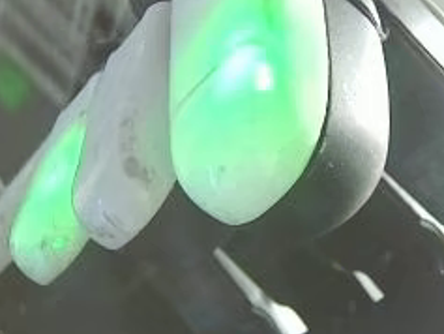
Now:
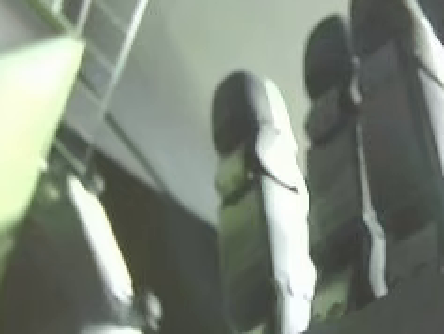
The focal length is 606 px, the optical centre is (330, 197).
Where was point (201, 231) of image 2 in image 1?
hidden
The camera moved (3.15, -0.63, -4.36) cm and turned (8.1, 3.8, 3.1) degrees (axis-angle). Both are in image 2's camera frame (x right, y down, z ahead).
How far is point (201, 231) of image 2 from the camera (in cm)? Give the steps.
In image 1: hidden, so can't triangulate
Depth ~ 57.5 cm
